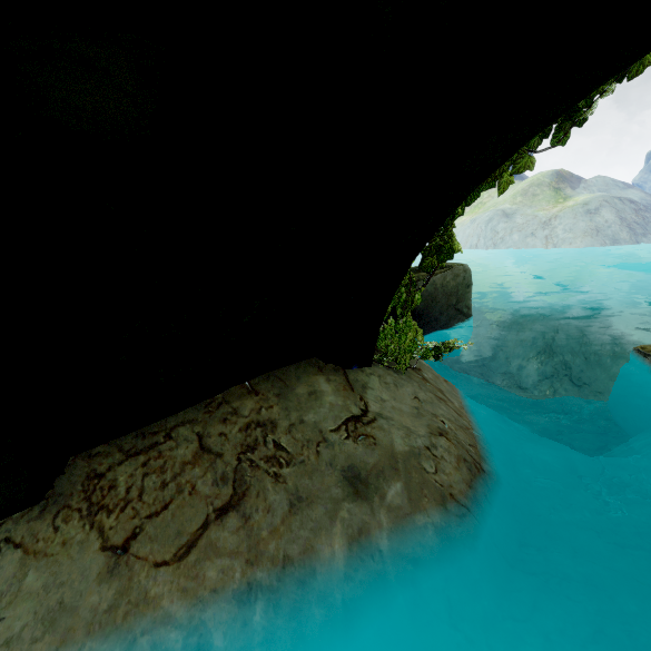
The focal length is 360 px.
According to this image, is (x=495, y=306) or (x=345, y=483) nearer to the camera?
(x=345, y=483)

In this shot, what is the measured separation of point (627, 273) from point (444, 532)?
32692 millimetres

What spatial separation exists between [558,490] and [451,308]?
549 cm

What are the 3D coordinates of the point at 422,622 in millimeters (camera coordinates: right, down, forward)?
(730, 2236, 2702)

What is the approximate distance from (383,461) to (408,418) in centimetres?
67

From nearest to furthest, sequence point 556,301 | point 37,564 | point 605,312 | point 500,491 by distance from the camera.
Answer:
point 37,564, point 500,491, point 605,312, point 556,301

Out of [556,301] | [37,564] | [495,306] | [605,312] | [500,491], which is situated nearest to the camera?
[37,564]

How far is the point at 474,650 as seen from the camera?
2.62 m

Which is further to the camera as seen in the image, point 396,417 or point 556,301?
point 556,301

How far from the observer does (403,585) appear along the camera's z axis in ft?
9.34

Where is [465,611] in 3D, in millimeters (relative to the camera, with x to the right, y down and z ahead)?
(1097, 2236, 2799)

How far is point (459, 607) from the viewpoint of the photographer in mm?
2811

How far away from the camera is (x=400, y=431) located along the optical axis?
370cm

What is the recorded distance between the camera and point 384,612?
8.88 ft

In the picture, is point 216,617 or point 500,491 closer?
point 216,617

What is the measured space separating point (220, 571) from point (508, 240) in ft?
127

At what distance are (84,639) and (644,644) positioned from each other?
3.90 m

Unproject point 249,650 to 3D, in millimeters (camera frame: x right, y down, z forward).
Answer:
(-509, 2197, 2452)

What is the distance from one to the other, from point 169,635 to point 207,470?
3.67 feet

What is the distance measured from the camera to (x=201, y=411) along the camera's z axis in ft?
12.0

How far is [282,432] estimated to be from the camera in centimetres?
354

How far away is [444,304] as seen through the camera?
343 inches

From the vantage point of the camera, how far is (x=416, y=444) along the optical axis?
364 cm
